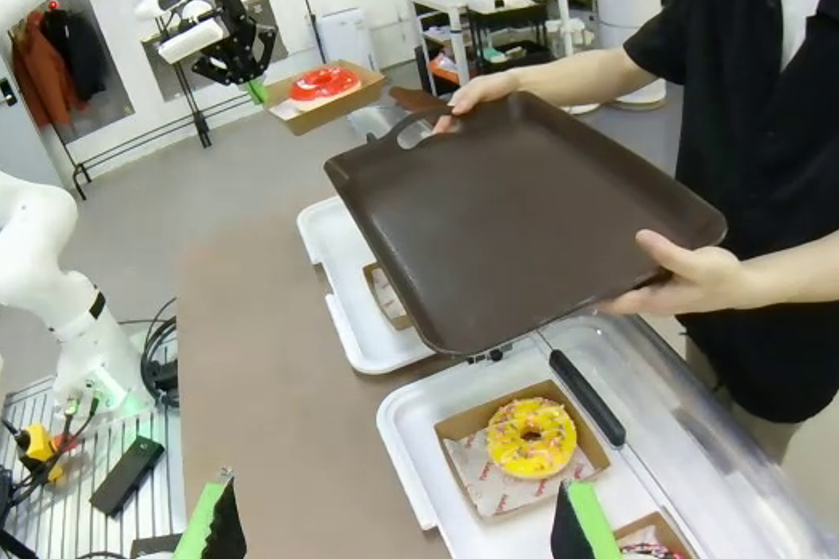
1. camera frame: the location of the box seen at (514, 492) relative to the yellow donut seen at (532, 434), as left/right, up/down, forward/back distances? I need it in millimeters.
Left: 23 mm, down: 54 mm, back: 24 mm
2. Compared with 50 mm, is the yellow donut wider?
Yes
